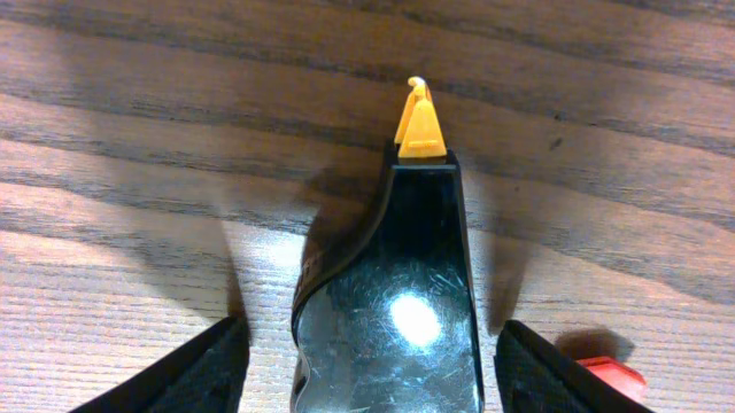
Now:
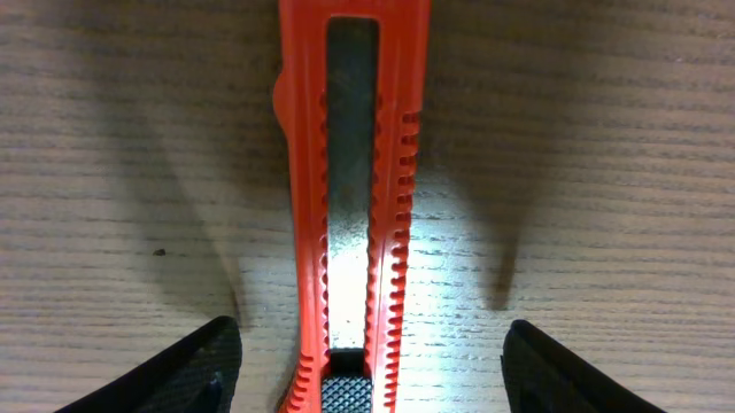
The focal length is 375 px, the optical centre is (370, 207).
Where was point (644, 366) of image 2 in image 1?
out of view
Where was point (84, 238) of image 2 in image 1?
out of view
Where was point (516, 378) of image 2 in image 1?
on the gripper
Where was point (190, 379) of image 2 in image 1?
on the gripper
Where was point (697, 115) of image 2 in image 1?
out of view
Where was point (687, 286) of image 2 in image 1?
out of view
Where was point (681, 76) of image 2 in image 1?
out of view
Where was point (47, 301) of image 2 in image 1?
out of view
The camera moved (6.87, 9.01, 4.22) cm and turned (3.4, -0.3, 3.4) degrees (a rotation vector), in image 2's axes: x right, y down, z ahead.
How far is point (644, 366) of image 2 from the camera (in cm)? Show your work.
Match in image 1: out of view, so can't triangulate
Depth ≈ 11.8 cm
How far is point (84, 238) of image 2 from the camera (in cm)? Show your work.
Match in image 1: out of view, so can't triangulate
Depth ≈ 8.7 cm
